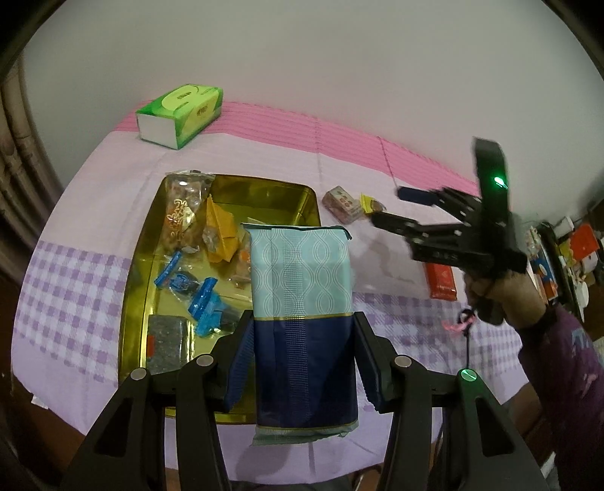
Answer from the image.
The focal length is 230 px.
Say which is nearer to the lens: the gold tin @ (x=128, y=302) or the blue-and-teal snack pouch @ (x=302, y=302).
Closer: the blue-and-teal snack pouch
Say which is nearer to the lens: point (x=351, y=228) or point (x=145, y=309).
Closer: point (x=145, y=309)
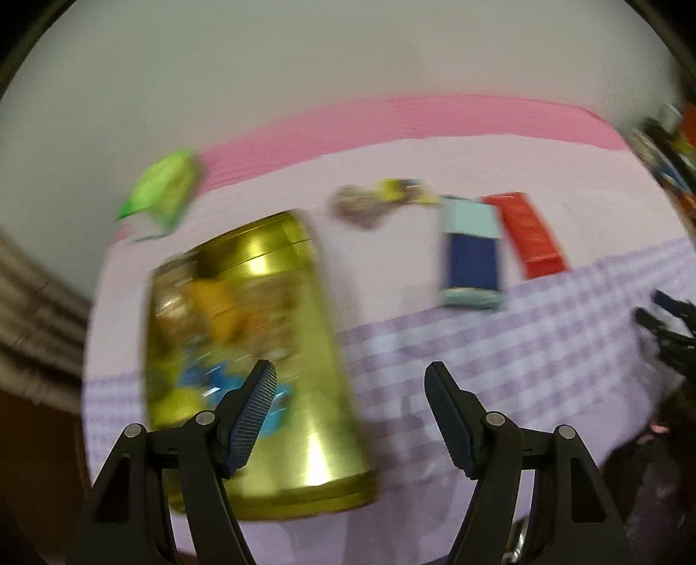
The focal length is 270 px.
Say which is nearer to the lens: the green tissue box @ (x=161, y=200) or the blue pack @ (x=472, y=257).
Closer: the blue pack
Say which is nearer to the lens: the red pack @ (x=529, y=235) or the gold tin @ (x=318, y=456).
Closer: the gold tin
